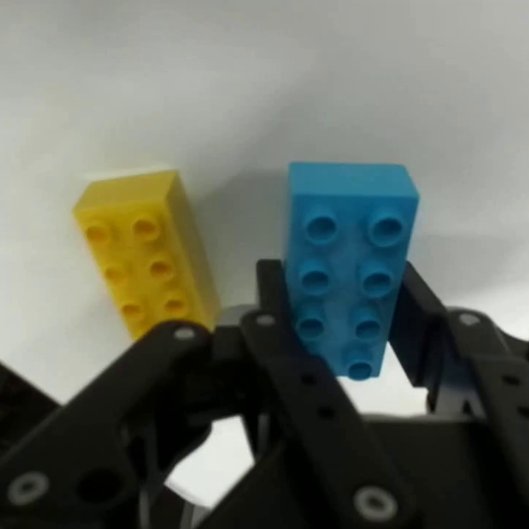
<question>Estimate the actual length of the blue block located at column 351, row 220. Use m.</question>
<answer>0.063 m</answer>
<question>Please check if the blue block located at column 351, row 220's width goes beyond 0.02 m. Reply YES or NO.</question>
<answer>YES</answer>
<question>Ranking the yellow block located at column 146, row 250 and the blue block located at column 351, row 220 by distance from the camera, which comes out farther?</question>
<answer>the yellow block</answer>
